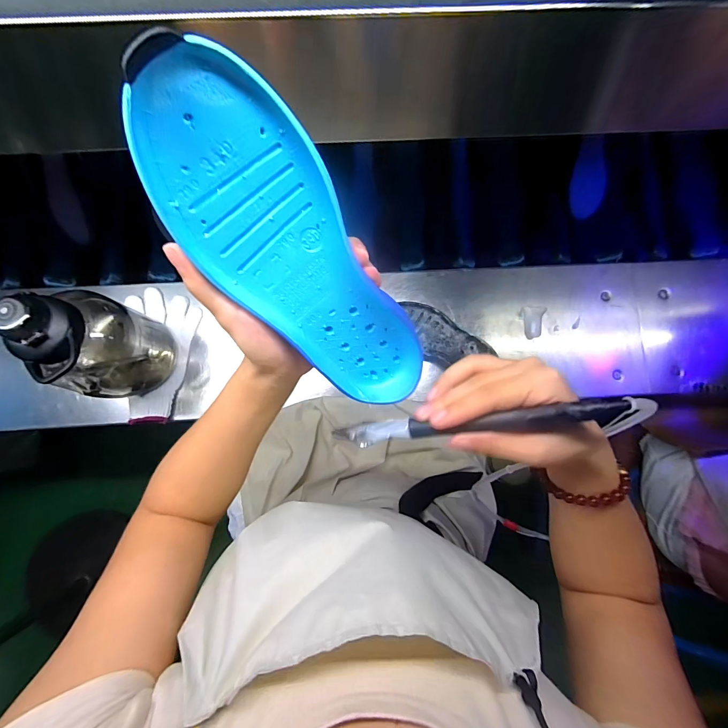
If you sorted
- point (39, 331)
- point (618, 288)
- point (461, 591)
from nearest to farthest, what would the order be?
point (461, 591) < point (39, 331) < point (618, 288)

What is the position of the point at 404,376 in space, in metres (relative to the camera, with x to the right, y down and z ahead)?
(0.032, 0.010, 0.278)

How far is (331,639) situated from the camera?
0.576ft

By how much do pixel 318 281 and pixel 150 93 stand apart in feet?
0.391

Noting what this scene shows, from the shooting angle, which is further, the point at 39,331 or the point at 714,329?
the point at 714,329

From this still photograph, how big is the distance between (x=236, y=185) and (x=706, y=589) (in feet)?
3.408

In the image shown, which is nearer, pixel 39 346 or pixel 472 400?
pixel 472 400

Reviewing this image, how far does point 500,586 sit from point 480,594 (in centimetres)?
3.7

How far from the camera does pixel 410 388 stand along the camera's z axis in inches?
10.76

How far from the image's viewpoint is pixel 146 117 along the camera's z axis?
15.5 centimetres

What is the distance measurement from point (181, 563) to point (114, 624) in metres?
0.052

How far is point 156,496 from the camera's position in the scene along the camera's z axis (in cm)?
29.6

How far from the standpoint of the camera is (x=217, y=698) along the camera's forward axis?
6.66 inches

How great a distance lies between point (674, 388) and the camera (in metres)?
0.633

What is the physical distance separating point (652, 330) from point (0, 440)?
1.538 metres

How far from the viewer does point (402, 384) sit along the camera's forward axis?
276 mm

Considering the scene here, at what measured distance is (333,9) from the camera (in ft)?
0.645

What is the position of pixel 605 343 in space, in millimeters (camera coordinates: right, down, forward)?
(435, -36, 628)

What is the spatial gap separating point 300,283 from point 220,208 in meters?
0.062

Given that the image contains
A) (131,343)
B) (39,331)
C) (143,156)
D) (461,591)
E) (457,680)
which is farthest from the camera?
(131,343)

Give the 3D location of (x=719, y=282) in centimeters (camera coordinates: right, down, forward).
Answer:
(67.5, -15.4, 66.0)

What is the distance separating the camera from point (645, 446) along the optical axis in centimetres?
82.1

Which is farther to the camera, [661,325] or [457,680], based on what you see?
[661,325]
